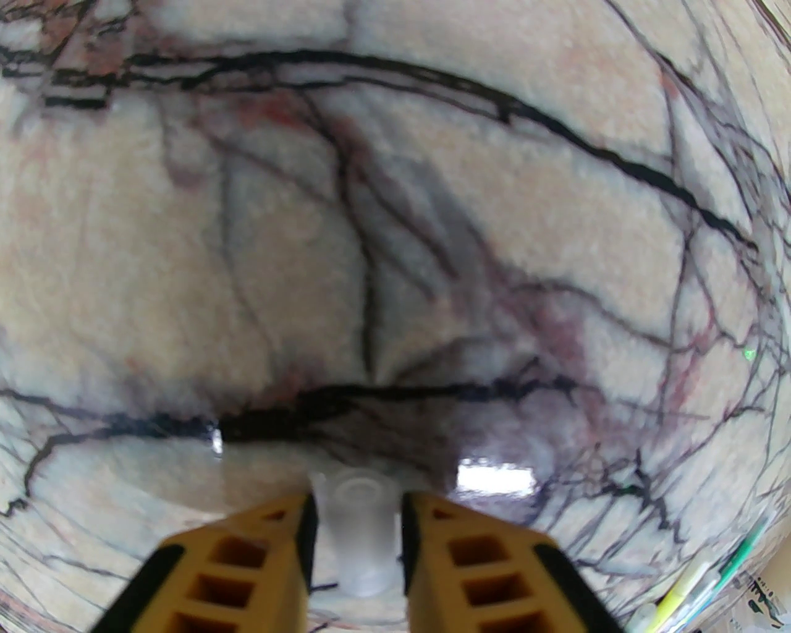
Operator: To get my fingers lined up with the short translucent pen cap at x=361, y=531, which way and how far do I move sideways? [cm] Digits only. Count right as positive.
Robot: 0.5
Operator: Up or down from the gripper's aim in the wrist cam: how far to the short translucent pen cap at x=361, y=531? [cm] Digits only. Count up as positive.
Robot: -0.2
